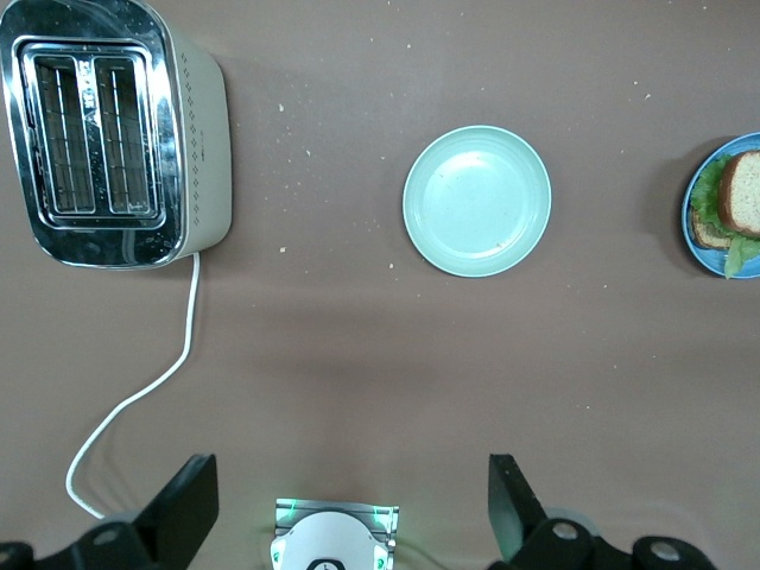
**Question:** Robot, how far are your fingertips from the toaster in mm? Use a full sentence.
**Answer:** The gap between the jaw tips and the toaster is about 438mm.

